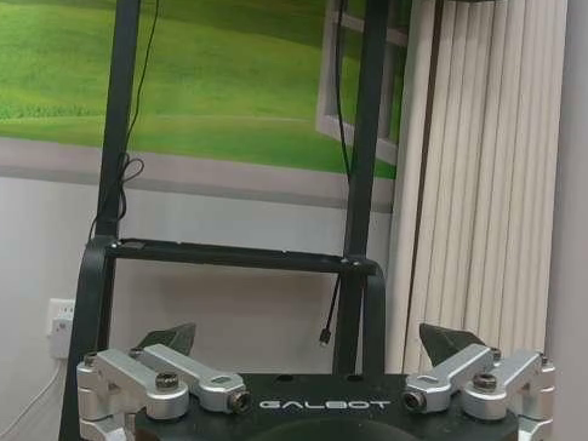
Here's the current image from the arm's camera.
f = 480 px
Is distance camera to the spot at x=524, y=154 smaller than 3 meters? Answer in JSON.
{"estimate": true}
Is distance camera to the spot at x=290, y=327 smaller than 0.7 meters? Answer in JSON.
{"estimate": false}
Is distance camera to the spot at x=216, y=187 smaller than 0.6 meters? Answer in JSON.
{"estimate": false}
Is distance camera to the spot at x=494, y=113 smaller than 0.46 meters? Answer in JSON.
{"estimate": false}
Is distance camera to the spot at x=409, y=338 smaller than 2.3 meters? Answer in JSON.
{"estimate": true}
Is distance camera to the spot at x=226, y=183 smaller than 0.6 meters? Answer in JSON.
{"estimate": false}
